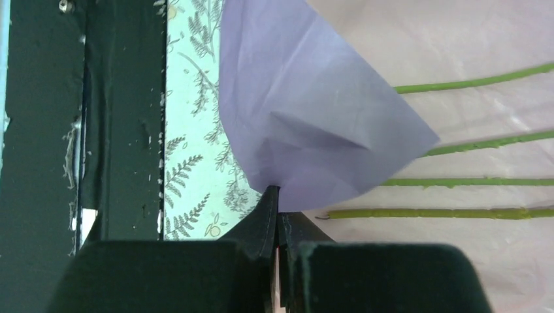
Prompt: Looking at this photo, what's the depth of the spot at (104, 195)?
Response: Approx. 21 cm

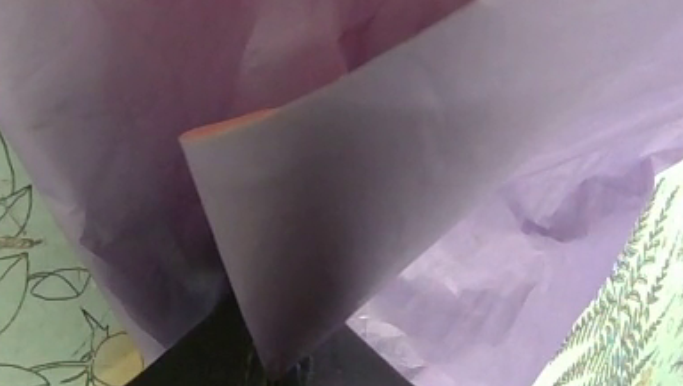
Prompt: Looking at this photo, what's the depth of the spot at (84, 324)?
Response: Approx. 13 cm

